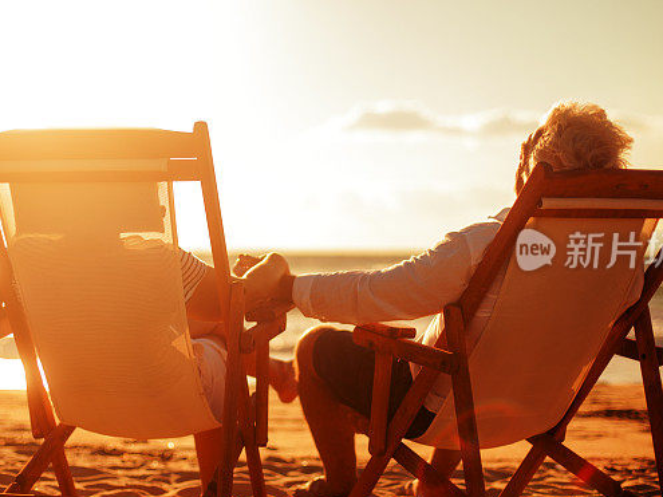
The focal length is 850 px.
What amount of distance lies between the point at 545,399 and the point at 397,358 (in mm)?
566

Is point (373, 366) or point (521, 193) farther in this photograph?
point (373, 366)

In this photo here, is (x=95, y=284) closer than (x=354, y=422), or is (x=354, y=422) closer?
(x=95, y=284)

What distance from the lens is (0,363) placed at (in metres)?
10.6

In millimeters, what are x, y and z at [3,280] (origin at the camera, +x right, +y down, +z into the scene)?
(-1142, 112, 2878)

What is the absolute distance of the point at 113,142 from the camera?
2601 millimetres

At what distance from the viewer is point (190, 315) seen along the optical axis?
2.96 m

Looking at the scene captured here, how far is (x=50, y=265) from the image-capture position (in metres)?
2.73

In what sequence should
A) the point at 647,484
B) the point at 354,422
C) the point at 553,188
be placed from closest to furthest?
the point at 553,188, the point at 354,422, the point at 647,484

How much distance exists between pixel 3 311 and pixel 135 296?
22.0 inches

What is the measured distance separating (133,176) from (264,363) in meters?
0.92

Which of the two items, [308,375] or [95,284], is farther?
[308,375]

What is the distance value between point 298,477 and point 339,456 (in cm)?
98

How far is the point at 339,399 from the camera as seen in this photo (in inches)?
138

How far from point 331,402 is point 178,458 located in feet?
6.18

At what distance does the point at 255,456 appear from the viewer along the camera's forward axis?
10.6 feet

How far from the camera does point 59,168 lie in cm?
269

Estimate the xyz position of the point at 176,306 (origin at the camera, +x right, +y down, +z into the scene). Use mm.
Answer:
(-512, 190, 2758)

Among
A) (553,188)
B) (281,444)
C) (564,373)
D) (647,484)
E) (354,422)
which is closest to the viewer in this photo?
(553,188)

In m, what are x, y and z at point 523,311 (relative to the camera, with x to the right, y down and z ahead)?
(0.62, 0.21, 2.80)

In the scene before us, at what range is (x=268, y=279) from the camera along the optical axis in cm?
307

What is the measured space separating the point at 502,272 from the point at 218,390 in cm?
109

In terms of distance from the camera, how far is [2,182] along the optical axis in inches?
109
